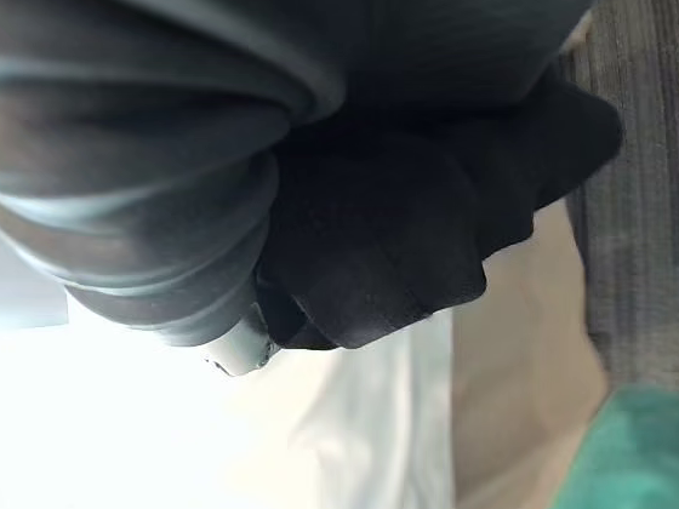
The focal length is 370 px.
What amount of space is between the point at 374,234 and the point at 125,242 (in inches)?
1.90

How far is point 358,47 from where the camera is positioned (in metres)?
0.064

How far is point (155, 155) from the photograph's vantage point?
5.0cm

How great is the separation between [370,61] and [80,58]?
0.046m

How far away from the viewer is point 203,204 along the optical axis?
5.9 cm

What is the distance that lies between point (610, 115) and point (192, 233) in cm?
11.0

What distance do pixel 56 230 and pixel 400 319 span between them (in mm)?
68

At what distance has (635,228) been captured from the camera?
547 millimetres

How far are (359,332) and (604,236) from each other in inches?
24.99

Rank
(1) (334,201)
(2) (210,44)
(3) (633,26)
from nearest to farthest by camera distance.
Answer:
(2) (210,44) → (1) (334,201) → (3) (633,26)

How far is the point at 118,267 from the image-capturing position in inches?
2.31

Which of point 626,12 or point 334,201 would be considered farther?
point 626,12

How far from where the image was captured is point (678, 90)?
49.5 centimetres

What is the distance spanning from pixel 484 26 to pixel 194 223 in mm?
61

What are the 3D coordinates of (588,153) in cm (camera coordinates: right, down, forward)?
(6.4, -2.6, 9.9)

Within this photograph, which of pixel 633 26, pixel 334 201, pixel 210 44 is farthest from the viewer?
pixel 633 26

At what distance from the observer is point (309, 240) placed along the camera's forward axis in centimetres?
8.0

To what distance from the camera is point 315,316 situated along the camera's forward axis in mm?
82

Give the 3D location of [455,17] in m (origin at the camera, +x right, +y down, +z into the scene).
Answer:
(0.019, -0.040, 0.064)

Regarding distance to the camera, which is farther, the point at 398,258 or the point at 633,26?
the point at 633,26

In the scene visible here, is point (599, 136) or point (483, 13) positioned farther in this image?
point (599, 136)

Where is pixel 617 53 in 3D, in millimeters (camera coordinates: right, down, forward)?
(390, -281, 540)

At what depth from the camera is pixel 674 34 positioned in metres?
0.490
